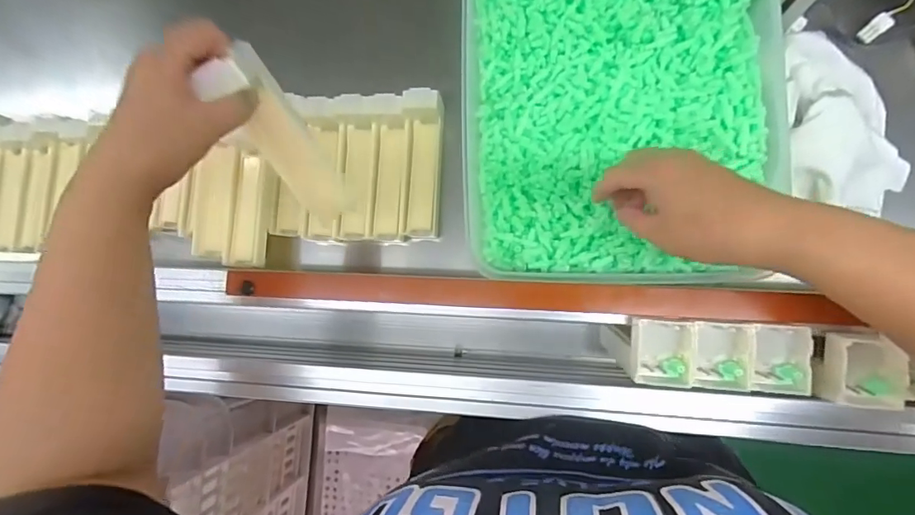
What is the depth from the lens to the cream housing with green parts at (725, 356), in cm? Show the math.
Opposite edges: (721, 322), (721, 390)
Real size parallel to the image plane: about 4.5 cm
Size in the image = 390 - 322 = 68 px
Focal length: about 480 px
Distance = focal length * real size / size in the image = 480 * 4.5 / 68 = 31.8 cm
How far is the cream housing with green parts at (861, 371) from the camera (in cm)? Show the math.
Opposite edges: (814, 370), (909, 370)
Real size parallel to the image plane: about 6.1 cm
Size in the image = 909 - 814 = 95 px
Distance = focal length * real size / size in the image = 480 * 6.1 / 95 = 30.8 cm
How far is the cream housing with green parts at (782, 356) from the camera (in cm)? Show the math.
Opposite edges: (781, 325), (781, 394)
Real size parallel to the image plane: about 4.5 cm
Size in the image = 394 - 325 = 69 px
Distance = focal length * real size / size in the image = 480 * 4.5 / 69 = 31.3 cm
